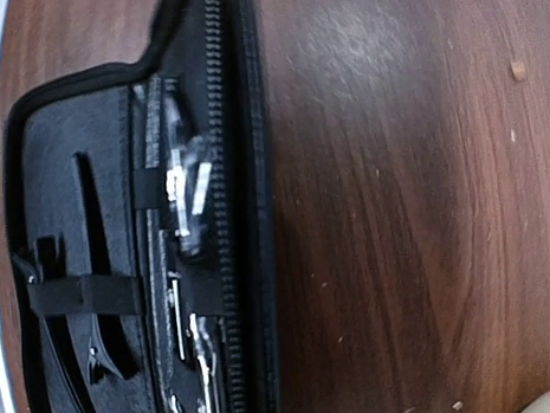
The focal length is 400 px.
1. How far off is the spot at [506, 197] from whoever took this picture? I need it in meters. Tell me briefly.
0.167m from the camera.
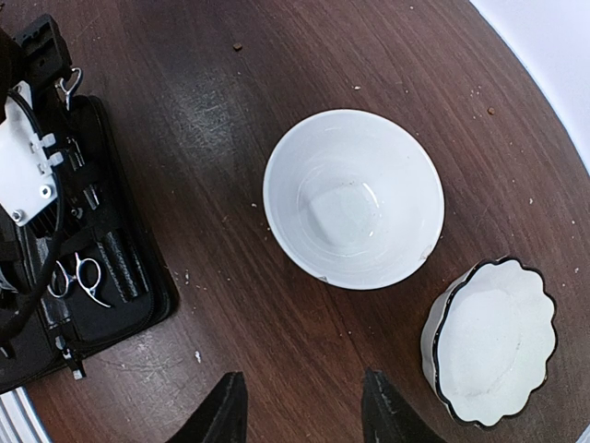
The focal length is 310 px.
2. How far off is the spot at [74, 296] from whoever took this picture? I need it in meters. Tell me briefly.
0.199m from the camera.
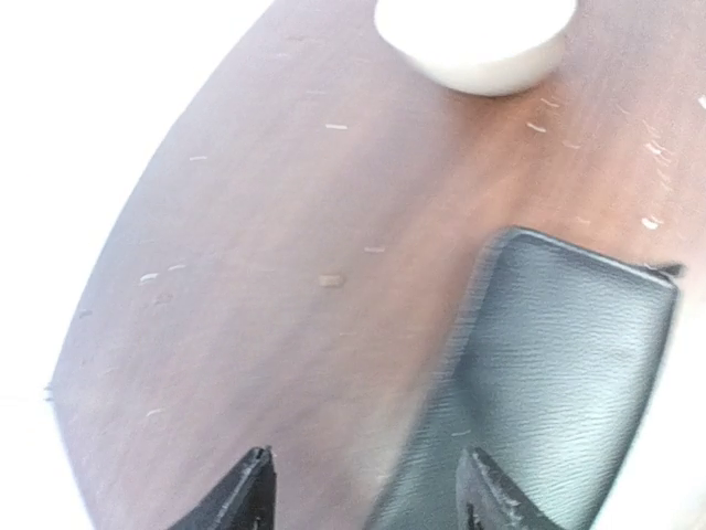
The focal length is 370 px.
3. How far off is the spot at [276, 147] from whoever took this picture? I need it in meters. Tell me briefly.
0.311m from the camera.
